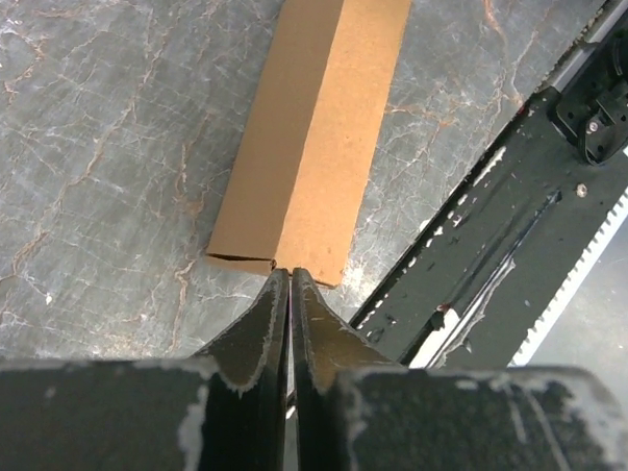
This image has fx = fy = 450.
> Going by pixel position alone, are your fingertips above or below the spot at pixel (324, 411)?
above
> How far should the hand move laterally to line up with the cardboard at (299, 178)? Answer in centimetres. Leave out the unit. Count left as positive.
-0.4
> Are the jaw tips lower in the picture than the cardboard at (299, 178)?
yes
